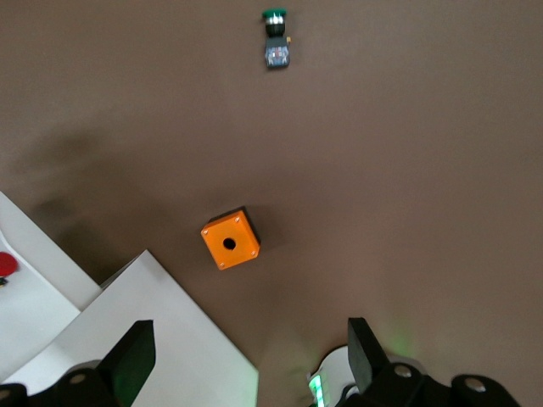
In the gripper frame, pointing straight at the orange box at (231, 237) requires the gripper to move down.
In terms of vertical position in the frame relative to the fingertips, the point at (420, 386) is further down.
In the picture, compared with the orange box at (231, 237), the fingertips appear lower.
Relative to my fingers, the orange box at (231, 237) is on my left.
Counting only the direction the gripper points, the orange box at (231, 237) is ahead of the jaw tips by 38.5 centimetres.
